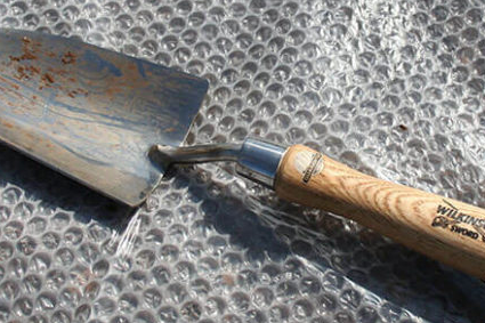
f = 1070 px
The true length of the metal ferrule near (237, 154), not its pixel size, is 0.06 m.
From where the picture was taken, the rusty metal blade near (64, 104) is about 0.56 m away.
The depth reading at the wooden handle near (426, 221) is 0.50 m.
